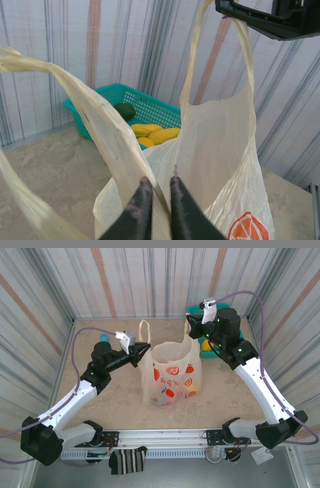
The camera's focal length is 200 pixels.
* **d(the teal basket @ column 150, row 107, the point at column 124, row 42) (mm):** 256
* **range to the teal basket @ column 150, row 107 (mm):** 698
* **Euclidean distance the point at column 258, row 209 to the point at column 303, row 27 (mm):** 179
